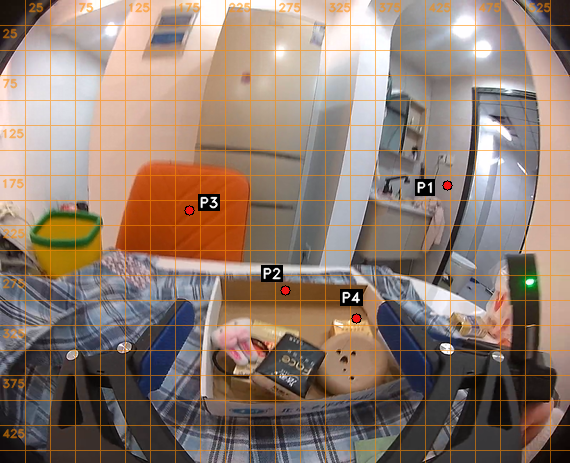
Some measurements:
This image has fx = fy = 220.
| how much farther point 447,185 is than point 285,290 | 1232 millimeters. |
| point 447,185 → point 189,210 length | 2073 millimeters. |
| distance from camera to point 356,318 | 313 millimeters. |
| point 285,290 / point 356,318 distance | 123 millimeters. |
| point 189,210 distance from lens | 457 millimeters. |
